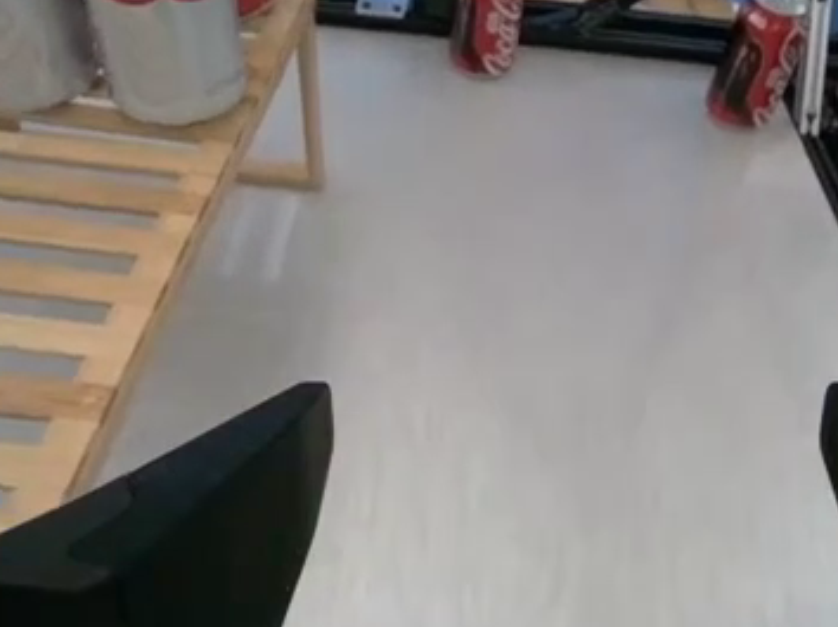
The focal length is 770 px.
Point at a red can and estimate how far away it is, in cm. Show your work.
Position in the image: (756, 72)
Endpoints: (730, 44), (794, 69)
Apparent size = √((794 - 730)² + (69 - 44)²) = 69 px
True size ≈ 6.2 cm
Distance = focal length · true size / apparent size = 770 · 6.2 / 69 = 69.2 cm
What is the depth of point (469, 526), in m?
0.437
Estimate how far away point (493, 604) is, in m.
0.410
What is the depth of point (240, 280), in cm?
53.8
